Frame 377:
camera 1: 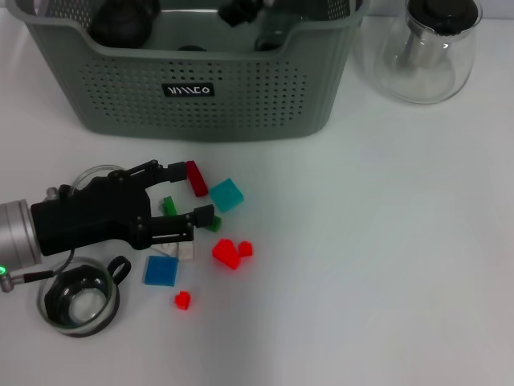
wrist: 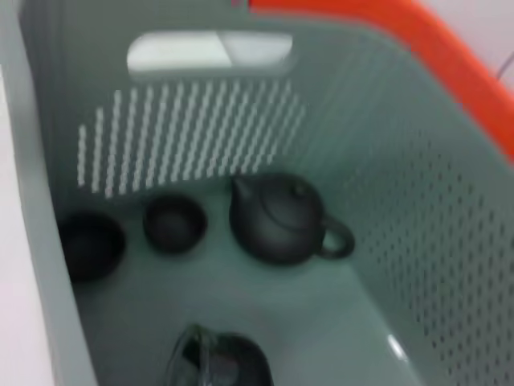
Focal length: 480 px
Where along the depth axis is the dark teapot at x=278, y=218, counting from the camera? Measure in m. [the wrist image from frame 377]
about 0.359m

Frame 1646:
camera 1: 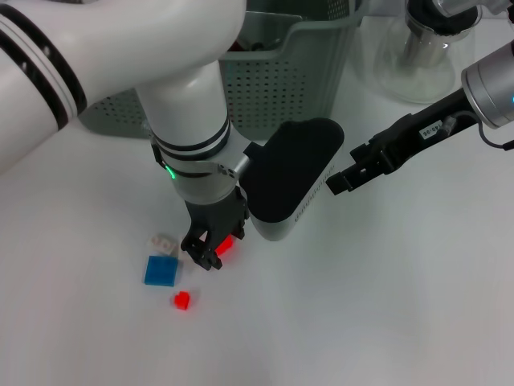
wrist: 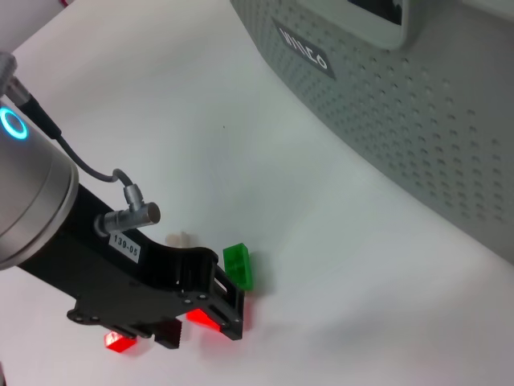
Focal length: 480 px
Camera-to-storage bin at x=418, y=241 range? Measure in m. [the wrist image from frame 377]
about 0.349m

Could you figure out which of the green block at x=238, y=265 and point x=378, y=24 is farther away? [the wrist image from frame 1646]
the green block at x=238, y=265

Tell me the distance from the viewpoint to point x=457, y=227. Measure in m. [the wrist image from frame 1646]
about 0.280m

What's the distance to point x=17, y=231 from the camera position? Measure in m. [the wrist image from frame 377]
about 0.343m

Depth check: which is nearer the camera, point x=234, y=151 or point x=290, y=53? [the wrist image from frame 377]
point x=290, y=53

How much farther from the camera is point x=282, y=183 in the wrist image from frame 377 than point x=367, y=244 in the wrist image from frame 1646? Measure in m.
0.063m

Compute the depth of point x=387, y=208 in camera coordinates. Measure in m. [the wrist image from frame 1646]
about 0.316m

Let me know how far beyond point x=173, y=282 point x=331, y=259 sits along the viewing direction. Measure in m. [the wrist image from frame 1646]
about 0.067m

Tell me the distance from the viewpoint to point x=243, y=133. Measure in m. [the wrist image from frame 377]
about 0.360m

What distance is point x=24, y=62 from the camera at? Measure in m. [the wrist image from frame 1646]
about 0.620m

